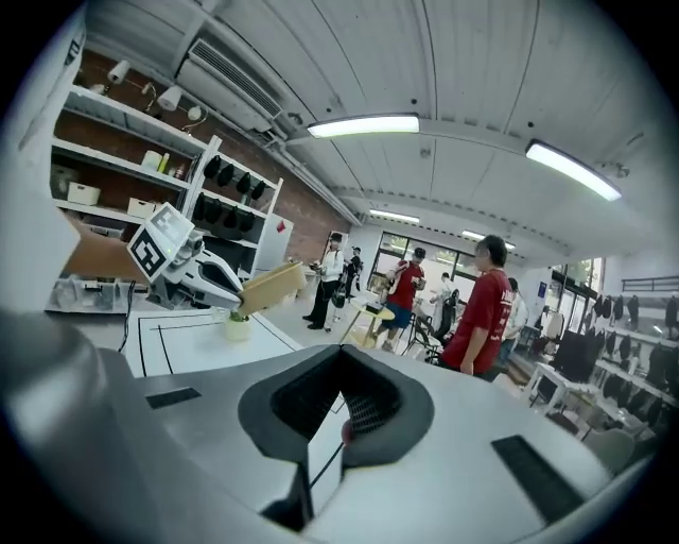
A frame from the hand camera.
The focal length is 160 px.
Q1. Tell me the distance between pixel x=338, y=296 and pixel x=198, y=321. Answer in m. Number only.
A1. 2.15

Q2. Where in the image can you see any container? Don't guess: give missing if it isn't shown.
A2. x=270, y=287

Q3. Pixel x=355, y=137 is how far from the camera? Answer in m. Number only.
A3. 1.98

